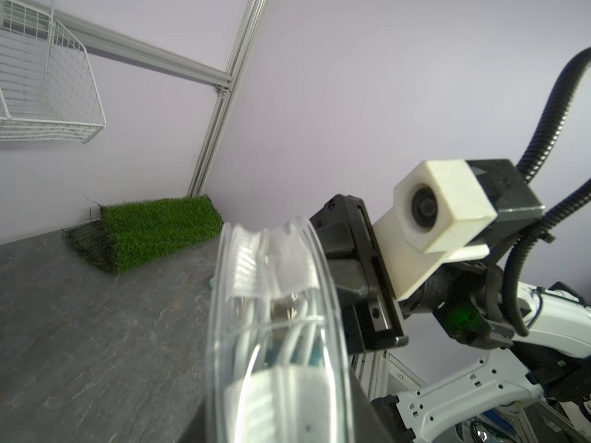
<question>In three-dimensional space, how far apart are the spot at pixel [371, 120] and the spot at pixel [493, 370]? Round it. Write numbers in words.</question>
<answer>Fifty-three centimetres</answer>
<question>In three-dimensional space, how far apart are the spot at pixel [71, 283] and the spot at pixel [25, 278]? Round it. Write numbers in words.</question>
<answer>Seven centimetres</answer>
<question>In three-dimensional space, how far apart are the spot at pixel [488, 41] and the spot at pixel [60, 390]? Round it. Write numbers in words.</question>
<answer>Ninety-six centimetres</answer>
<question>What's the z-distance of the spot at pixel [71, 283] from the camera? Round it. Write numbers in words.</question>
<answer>Forty-five centimetres</answer>
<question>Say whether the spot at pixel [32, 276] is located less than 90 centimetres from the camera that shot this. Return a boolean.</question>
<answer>True</answer>
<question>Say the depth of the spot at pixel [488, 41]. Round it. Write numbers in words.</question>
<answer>Fifty-four centimetres</answer>
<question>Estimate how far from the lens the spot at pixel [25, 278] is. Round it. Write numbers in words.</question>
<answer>Forty-two centimetres</answer>
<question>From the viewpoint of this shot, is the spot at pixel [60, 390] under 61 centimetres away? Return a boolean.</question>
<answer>True</answer>
